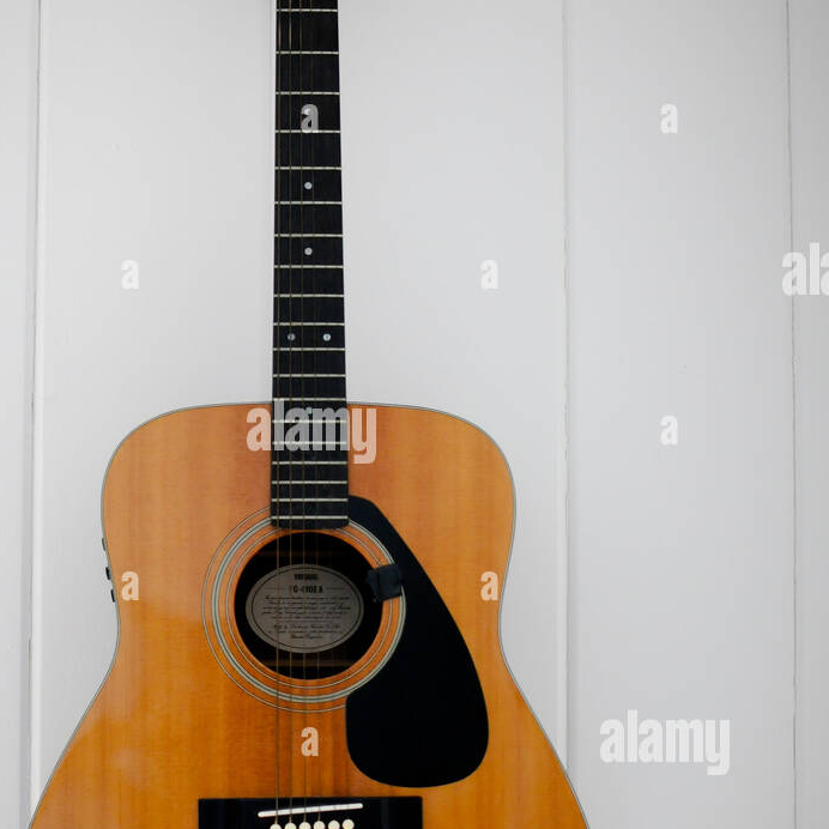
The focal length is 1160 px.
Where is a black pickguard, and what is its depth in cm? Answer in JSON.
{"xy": [417, 688], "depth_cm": 83.3}
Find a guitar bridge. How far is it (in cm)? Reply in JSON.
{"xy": [310, 821], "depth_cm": 81.7}
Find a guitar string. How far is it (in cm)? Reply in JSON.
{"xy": [277, 375], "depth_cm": 85.0}
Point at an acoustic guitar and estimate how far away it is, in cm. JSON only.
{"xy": [303, 684], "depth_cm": 83.2}
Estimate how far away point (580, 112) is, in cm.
103.2
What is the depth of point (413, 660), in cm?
83.6
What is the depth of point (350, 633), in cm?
84.9
